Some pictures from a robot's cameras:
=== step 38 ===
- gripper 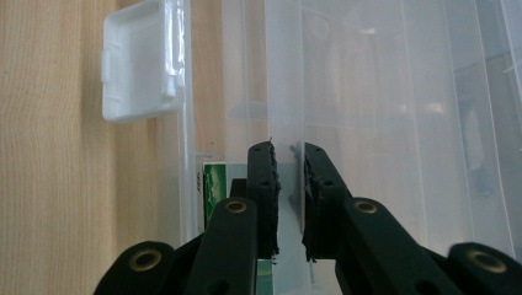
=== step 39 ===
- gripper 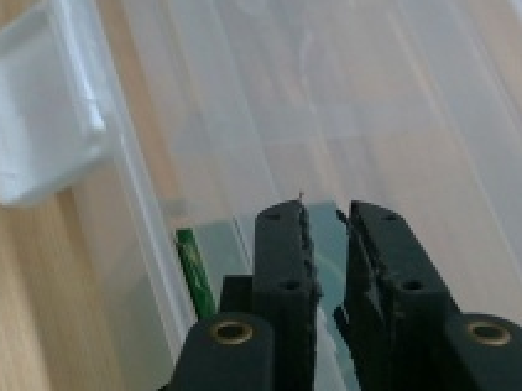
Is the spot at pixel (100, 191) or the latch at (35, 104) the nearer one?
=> The latch at (35, 104), I think.
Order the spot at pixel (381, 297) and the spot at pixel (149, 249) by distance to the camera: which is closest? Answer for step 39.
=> The spot at pixel (381, 297), by the look of it.
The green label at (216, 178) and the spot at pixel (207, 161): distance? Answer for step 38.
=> About 11 mm.
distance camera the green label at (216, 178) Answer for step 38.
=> It's 157 mm away.
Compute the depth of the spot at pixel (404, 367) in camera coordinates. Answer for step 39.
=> I'd estimate 76 mm.
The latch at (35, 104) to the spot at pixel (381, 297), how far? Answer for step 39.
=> That's roughly 170 mm.
